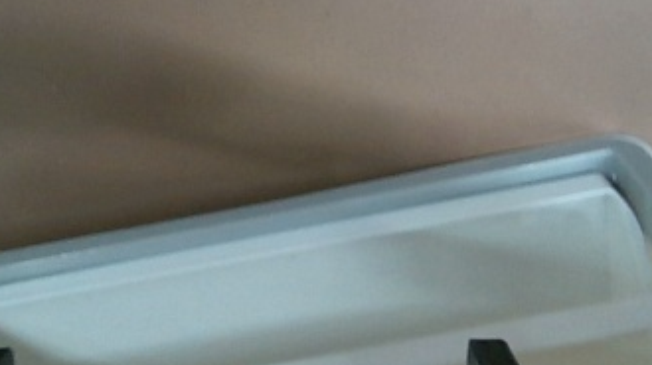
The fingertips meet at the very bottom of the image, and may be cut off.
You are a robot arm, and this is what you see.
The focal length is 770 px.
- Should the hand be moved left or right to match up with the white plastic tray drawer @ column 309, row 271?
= right
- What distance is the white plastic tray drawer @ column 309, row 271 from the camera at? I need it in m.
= 0.275
